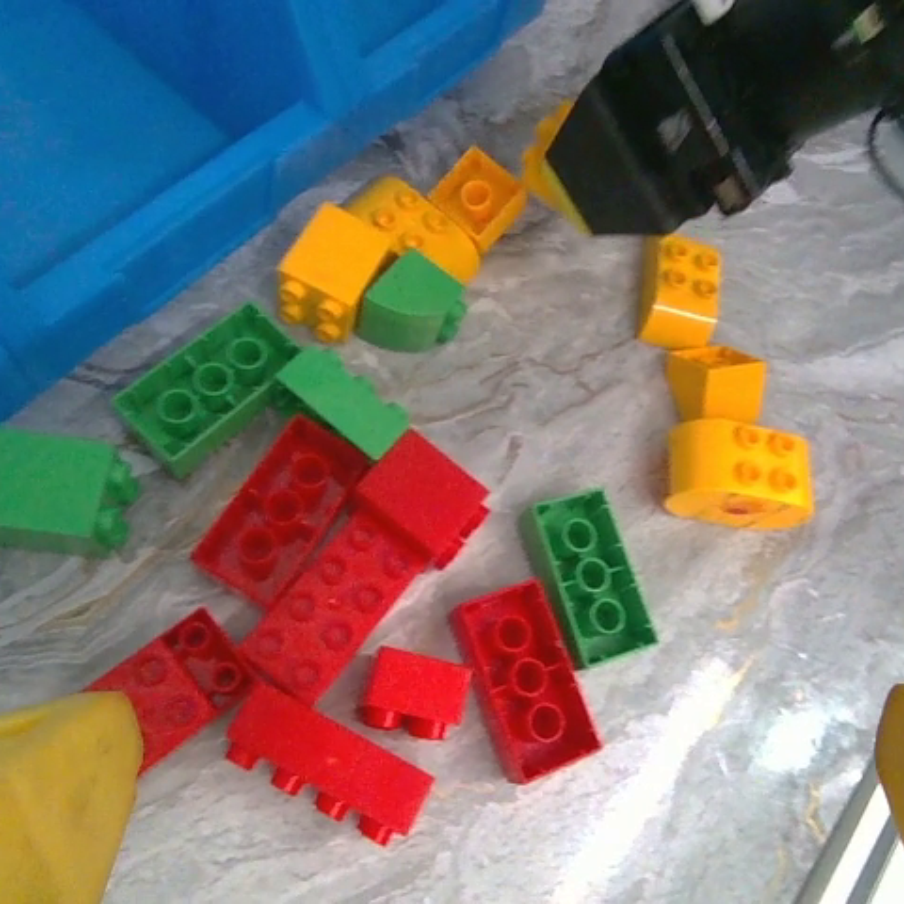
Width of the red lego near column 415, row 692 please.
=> Around 1.3 inches.
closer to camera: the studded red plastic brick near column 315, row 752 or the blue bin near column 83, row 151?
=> The studded red plastic brick.
